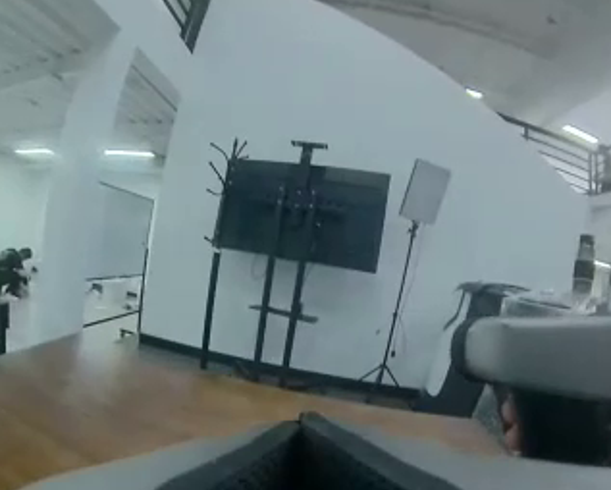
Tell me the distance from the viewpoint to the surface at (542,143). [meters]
About 4.108m.
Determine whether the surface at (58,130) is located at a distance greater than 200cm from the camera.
yes
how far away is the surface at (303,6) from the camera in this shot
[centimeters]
It's 242.2cm away.
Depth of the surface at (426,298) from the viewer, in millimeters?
Roughly 2234mm from the viewpoint.
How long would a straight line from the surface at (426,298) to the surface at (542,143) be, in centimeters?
roughly 418.2cm
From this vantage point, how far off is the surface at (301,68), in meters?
Roughly 2.378m from the viewpoint.
